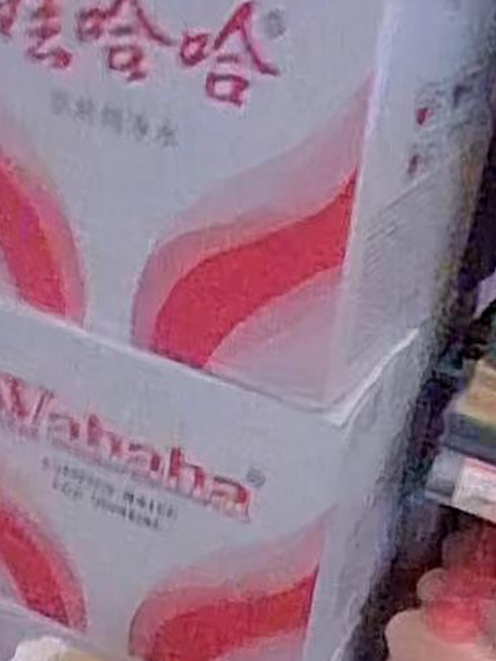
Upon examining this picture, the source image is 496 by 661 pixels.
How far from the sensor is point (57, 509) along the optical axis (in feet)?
2.901

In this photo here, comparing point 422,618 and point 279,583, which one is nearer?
point 279,583

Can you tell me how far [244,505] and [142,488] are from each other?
8.9 centimetres

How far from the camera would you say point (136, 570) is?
87.7 cm

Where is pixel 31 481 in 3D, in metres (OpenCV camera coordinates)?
(-0.184, 0.129, 0.881)

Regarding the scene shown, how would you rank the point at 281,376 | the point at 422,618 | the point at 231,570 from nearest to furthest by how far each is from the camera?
the point at 281,376, the point at 231,570, the point at 422,618

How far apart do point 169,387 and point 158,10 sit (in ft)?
0.943

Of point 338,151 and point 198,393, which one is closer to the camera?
point 338,151

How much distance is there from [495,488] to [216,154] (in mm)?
355

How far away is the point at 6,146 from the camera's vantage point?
30.42 inches

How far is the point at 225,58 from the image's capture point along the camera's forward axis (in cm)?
65.7

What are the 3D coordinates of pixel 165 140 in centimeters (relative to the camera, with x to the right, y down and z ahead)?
(-5.5, -12.5, 70.4)

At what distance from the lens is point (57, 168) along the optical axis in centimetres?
75.5

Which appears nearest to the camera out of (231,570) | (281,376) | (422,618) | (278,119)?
(278,119)

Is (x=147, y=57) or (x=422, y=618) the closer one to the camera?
(x=147, y=57)

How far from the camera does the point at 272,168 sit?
2.271ft

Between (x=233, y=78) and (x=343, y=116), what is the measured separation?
0.072 metres

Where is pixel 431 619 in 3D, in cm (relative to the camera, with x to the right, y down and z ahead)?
(17.5, 27.4, 96.9)

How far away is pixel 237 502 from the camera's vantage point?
2.613 ft

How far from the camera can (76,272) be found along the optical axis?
778mm

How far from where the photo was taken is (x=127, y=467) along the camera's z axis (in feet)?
2.715

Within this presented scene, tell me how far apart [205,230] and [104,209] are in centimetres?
8.2

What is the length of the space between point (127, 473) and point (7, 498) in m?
0.139
